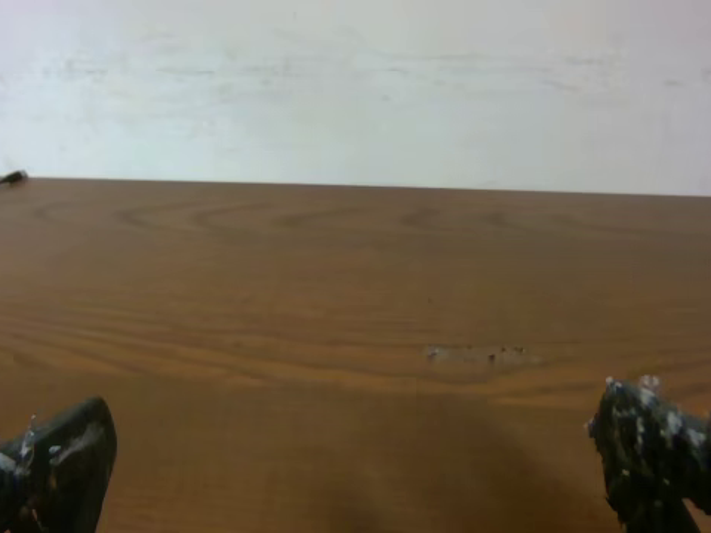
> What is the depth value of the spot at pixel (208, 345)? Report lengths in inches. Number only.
14.3
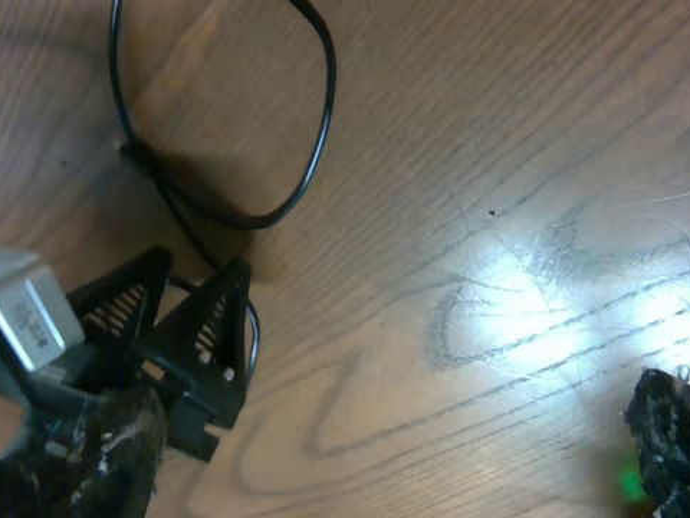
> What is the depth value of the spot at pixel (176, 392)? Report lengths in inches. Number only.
8.7
